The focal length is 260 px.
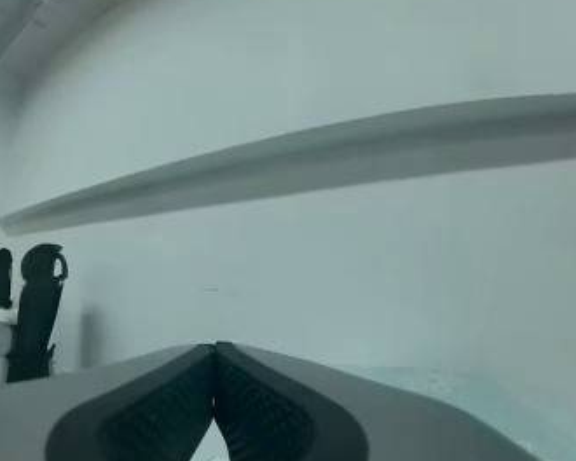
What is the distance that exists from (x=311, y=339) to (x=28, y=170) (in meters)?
2.25

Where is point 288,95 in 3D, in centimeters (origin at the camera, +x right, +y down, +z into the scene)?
(1.8, -46.0, 85.1)

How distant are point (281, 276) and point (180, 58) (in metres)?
1.09

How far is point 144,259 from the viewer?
3.614 ft

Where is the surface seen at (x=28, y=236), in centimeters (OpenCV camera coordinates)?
(-204.6, 7.2, 147.1)

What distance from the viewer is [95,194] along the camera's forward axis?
1198mm

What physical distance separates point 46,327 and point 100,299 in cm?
39.6

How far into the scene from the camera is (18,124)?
1.61 m

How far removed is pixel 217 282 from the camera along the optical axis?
38.71 inches

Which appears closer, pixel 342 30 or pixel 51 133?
pixel 342 30

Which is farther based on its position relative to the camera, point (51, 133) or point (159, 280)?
point (51, 133)

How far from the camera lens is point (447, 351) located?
29.38 inches

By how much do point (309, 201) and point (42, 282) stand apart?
1.12 metres

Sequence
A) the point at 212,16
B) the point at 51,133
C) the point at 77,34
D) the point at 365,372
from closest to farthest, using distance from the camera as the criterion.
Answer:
the point at 365,372, the point at 212,16, the point at 51,133, the point at 77,34

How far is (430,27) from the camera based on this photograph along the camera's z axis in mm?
746

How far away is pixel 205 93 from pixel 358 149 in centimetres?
63.6

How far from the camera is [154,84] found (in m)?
1.05

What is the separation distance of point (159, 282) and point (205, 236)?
0.31 meters

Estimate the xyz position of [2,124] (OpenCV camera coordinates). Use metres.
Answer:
(-2.802, -1.089, 1.553)

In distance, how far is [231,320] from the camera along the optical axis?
37.09 inches

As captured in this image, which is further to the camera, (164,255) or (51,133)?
(51,133)

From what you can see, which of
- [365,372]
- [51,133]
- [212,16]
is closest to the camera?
[365,372]

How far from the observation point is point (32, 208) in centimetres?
130.7
